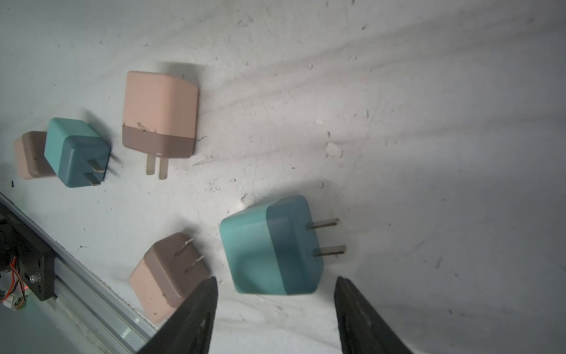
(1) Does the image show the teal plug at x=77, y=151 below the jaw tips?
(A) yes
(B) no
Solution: (B) no
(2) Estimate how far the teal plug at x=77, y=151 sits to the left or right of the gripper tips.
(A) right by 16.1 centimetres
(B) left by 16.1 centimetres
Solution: (B) left by 16.1 centimetres
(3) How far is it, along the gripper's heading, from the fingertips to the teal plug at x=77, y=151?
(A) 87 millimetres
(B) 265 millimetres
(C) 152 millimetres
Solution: (A) 87 millimetres
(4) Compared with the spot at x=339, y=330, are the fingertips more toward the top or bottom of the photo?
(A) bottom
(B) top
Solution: (B) top
